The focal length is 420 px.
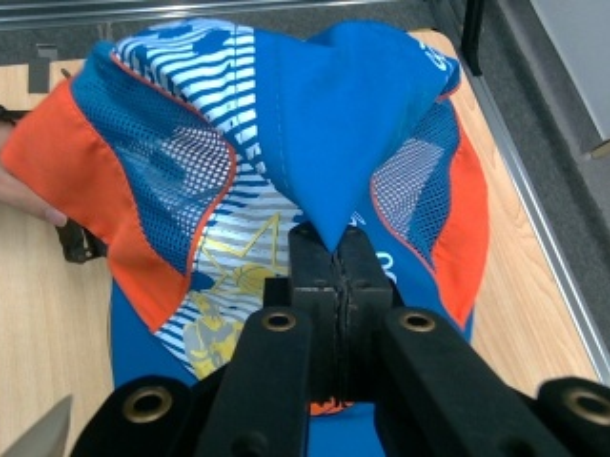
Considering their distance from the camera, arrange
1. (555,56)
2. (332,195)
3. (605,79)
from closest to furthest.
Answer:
1. (332,195)
2. (605,79)
3. (555,56)

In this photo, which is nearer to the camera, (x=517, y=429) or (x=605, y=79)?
(x=517, y=429)

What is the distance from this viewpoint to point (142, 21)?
120.9 centimetres

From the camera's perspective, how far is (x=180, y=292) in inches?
5.67

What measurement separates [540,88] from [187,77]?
165.7cm

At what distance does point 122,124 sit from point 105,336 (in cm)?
30.5

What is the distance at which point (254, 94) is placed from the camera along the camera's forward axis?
4.36 inches

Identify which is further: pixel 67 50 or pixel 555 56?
pixel 555 56

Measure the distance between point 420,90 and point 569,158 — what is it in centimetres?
153.3

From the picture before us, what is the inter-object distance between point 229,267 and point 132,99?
60mm

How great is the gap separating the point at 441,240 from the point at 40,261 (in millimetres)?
375

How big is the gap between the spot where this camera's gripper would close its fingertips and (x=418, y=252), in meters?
0.052

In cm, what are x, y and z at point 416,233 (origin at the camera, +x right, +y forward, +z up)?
(4.1, 15.3, -0.2)

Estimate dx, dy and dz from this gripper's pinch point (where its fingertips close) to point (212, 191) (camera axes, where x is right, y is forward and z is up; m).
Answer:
(-0.033, 0.013, 0.018)

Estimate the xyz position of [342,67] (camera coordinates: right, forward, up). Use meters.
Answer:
(0.011, 0.128, 0.050)

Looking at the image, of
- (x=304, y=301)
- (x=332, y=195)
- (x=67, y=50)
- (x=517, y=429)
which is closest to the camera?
(x=517, y=429)

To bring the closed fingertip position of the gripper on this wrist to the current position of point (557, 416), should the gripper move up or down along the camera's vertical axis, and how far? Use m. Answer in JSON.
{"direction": "down", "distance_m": 0.019}

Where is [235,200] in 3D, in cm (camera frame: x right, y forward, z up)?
(-2.1, 12.4, 0.8)

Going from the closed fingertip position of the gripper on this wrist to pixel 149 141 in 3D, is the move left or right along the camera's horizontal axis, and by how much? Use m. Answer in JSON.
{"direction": "left", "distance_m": 0.053}

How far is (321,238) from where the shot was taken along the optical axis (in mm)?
106

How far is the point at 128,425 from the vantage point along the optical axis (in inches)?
2.07

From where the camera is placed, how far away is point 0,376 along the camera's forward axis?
1.135 ft

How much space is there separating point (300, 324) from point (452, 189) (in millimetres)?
114

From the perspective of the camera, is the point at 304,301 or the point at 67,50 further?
the point at 67,50

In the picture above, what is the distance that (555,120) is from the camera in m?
1.430

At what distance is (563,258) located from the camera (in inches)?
50.28

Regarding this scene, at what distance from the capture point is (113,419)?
54 mm
